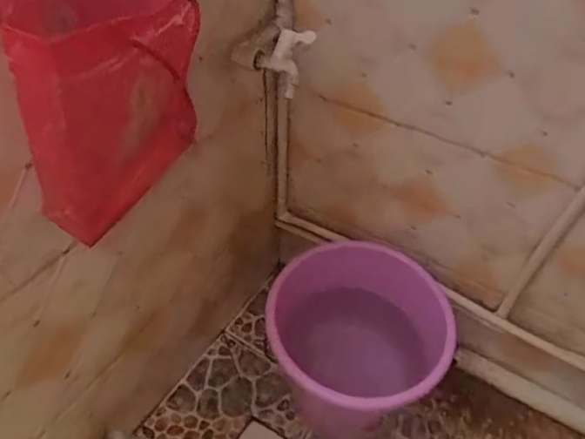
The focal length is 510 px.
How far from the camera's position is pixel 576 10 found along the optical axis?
0.68 metres

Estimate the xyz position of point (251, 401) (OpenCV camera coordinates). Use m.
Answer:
(-0.095, 0.421, 1.176)

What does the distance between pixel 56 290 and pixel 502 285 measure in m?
0.83

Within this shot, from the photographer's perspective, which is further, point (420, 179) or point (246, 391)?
point (246, 391)

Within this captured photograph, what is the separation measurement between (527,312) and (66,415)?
0.89m

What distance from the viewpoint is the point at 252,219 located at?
121.6 centimetres

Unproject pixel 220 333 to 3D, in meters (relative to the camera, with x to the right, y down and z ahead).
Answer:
(-0.181, 0.287, 1.286)

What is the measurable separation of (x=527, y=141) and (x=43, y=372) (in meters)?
0.82

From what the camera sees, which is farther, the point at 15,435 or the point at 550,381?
the point at 550,381

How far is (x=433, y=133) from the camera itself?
2.968 feet

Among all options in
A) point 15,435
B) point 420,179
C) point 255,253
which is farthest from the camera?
point 255,253

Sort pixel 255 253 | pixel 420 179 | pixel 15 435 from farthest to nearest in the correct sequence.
pixel 255 253
pixel 420 179
pixel 15 435

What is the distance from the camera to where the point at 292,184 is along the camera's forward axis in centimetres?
115.5

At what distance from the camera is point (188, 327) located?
50.30 inches

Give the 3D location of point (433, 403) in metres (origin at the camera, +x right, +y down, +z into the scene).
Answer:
(0.324, 0.424, 1.173)

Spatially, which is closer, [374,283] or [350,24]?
[350,24]

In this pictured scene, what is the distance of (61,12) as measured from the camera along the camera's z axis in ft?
1.65

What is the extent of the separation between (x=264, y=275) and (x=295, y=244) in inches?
5.07

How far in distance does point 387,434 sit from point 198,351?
0.49 meters

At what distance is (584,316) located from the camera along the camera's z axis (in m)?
1.00

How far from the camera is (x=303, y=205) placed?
1196 millimetres

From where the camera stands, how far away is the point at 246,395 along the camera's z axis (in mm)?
1185

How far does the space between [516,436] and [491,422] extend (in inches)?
2.28
